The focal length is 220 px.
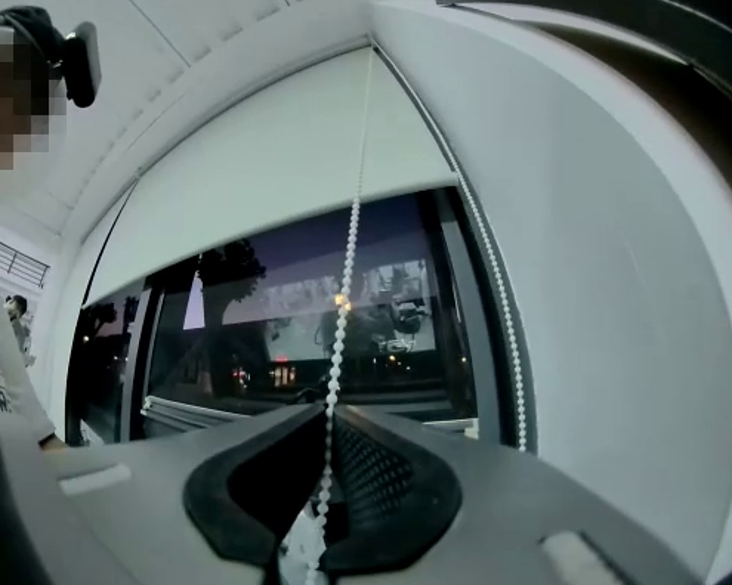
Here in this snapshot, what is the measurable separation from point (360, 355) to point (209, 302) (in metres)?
0.403

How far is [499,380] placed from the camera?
28.1 centimetres

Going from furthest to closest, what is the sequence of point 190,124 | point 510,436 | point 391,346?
point 190,124 > point 391,346 > point 510,436

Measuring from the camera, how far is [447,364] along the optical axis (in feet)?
1.067

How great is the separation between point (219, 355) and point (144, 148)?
5.211ft

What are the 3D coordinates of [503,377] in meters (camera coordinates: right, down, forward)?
(0.189, 0.112, 0.274)

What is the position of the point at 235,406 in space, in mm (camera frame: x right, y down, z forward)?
(-252, 230, 364)

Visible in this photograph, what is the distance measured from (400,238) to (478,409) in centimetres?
30.9

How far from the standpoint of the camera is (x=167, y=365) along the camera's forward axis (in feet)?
1.434

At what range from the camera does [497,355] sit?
11.45 inches

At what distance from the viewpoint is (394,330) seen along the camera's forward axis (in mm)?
366

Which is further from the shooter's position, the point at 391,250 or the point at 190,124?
the point at 190,124

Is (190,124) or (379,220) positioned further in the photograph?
(190,124)

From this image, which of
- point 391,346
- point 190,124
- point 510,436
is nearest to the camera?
point 510,436

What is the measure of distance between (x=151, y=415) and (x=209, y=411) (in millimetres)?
246

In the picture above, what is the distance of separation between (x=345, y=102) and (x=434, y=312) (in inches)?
24.64

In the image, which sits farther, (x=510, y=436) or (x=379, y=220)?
(x=379, y=220)

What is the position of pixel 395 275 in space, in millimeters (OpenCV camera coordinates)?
(52, -30, 392)

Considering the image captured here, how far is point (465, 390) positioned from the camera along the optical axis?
301 millimetres

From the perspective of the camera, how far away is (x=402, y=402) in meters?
0.323

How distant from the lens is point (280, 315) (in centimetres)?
41.5

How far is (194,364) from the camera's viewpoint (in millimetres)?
423

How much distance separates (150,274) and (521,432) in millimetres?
896
